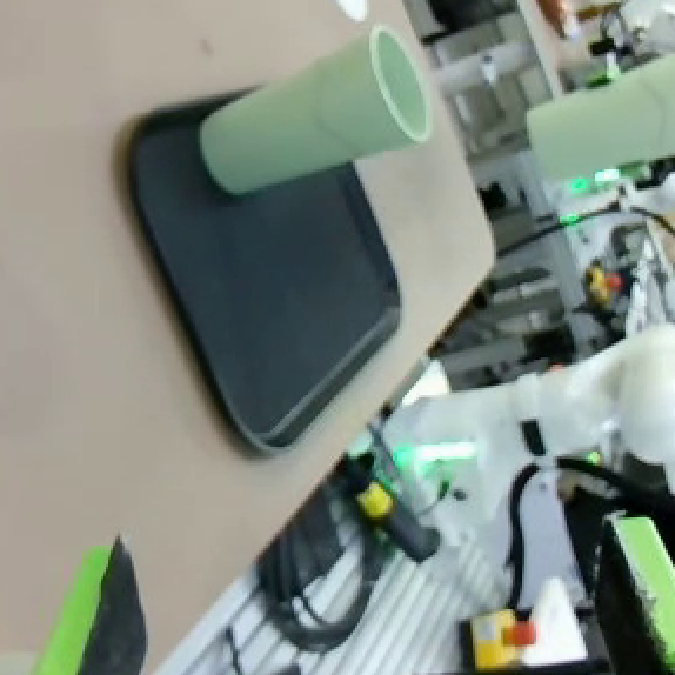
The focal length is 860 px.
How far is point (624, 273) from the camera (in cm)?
255.6
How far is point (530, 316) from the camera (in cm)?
272.3
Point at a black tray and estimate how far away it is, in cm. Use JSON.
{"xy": [278, 273], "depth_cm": 69.5}
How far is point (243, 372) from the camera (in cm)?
61.3
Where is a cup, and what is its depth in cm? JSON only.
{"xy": [358, 102], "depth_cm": 56.3}
